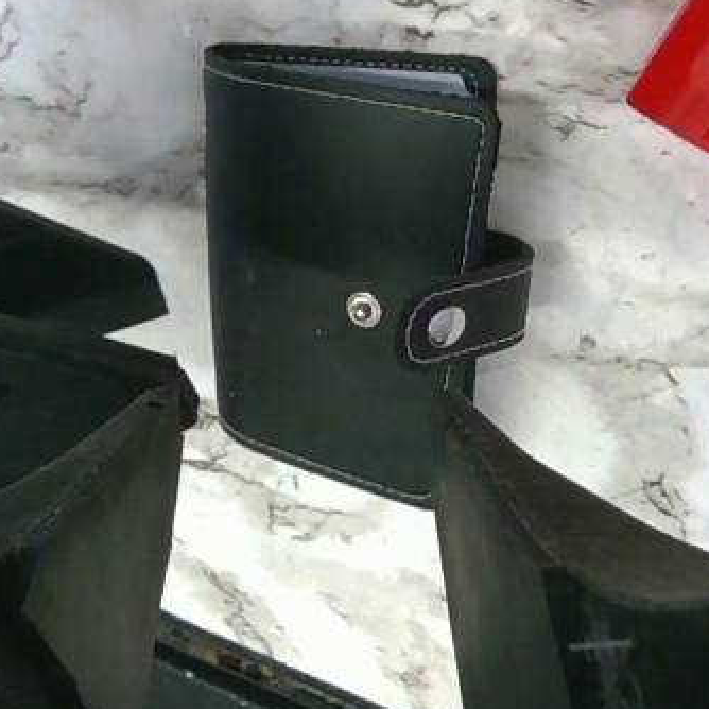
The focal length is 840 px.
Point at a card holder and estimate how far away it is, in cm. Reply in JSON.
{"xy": [364, 279], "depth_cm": 19.4}
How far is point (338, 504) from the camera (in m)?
0.262
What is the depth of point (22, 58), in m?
0.242
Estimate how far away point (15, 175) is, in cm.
26.2
